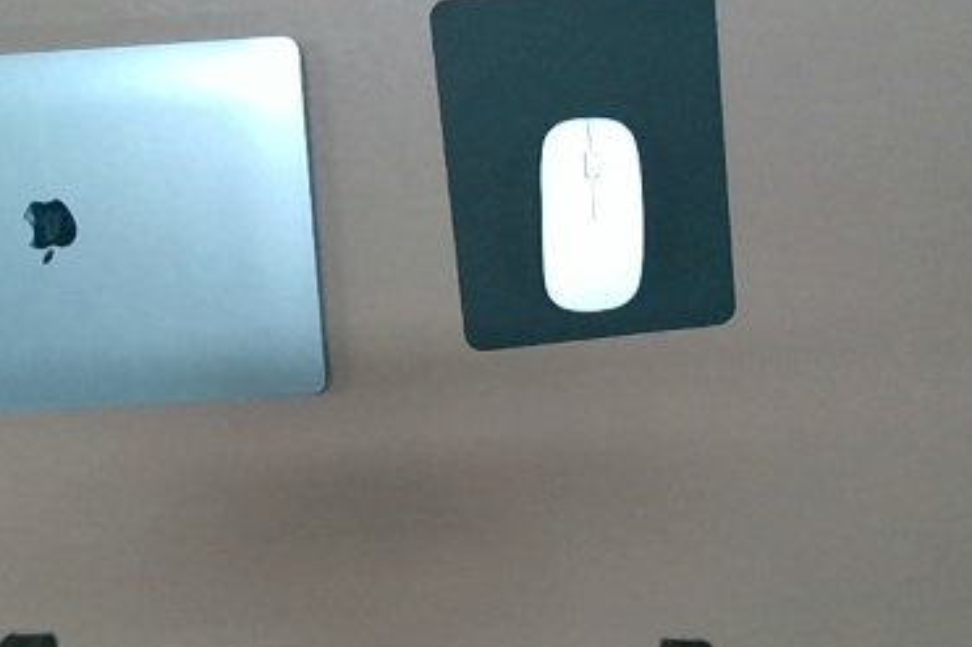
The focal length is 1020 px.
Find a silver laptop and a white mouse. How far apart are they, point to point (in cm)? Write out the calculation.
Silver laptop: at (40, 229), depth ≈ 59.2 cm
White mouse: at (588, 161), depth ≈ 58.8 cm
Offset across the image ≈ 32.1 cm
Depth offset = 59.2 - 58.8 = 0.4 cm
Distance = √(offset across the image² + depth offset²) = √(32.1² + 0.4²) = 32.1 cm
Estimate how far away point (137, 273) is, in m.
0.60
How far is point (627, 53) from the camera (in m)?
0.58
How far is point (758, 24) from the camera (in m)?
0.58
